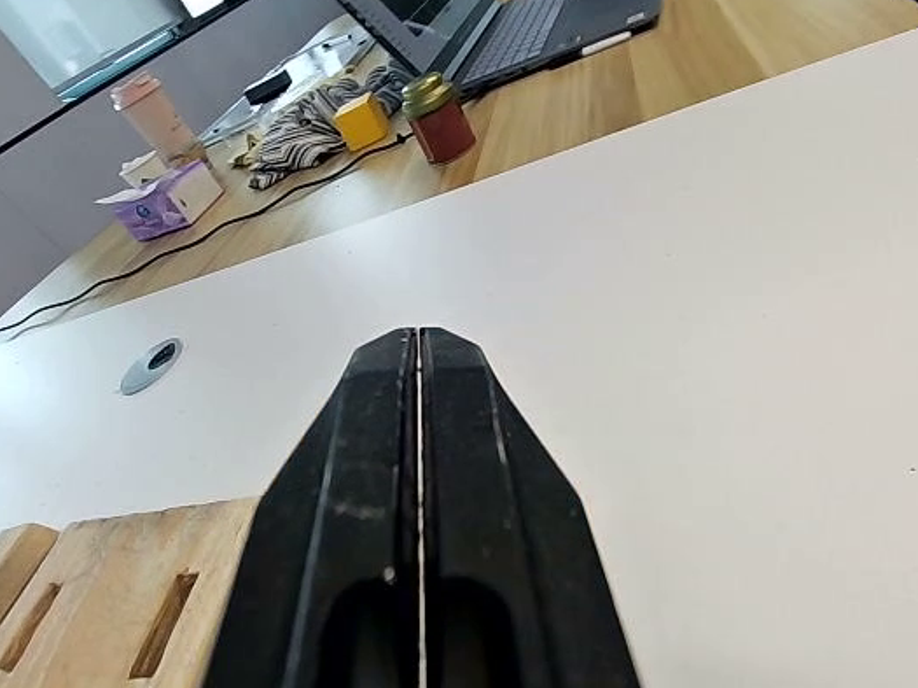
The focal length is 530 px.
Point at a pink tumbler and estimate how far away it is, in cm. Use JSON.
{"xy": [158, 119], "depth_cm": 99.5}
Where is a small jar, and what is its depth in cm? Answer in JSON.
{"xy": [438, 123], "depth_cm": 50.3}
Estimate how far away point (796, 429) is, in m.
0.180
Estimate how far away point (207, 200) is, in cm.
83.0
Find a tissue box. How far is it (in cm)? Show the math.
Pixel: (156, 203)
Edges: (121, 222), (217, 182)
Size in pixels = √((217 - 121)² + (222 - 182)²) = 104 px
Real size ≈ 15.7 cm
Distance from the camera = focal length × real size / size in pixels = 530 × 15.7 / 104 = 80.0 cm
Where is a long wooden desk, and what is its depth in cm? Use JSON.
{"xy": [749, 13], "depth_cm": 45.3}
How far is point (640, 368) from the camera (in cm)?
22.8
